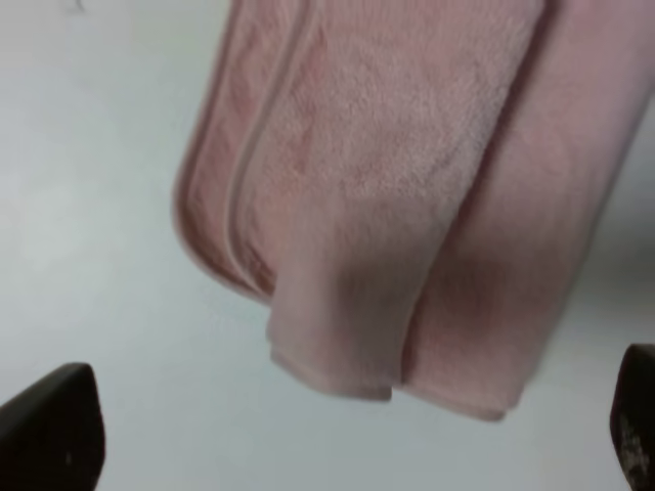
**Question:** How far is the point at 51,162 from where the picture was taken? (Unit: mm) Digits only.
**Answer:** 257

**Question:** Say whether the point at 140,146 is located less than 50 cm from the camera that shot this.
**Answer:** yes

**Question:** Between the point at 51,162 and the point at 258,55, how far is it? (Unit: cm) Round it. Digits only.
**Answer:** 10

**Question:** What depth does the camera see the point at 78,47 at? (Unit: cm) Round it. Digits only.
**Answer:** 25

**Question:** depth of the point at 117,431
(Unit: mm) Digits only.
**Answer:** 273

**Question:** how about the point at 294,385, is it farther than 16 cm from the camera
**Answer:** yes

